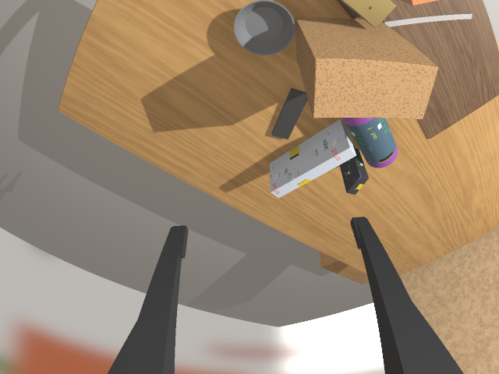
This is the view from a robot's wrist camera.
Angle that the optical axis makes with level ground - 41°
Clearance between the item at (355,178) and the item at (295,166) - 4.1 cm
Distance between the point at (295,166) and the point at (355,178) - 11.3 cm
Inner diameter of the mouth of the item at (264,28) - 7.9 cm
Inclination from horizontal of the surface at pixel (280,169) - 90°
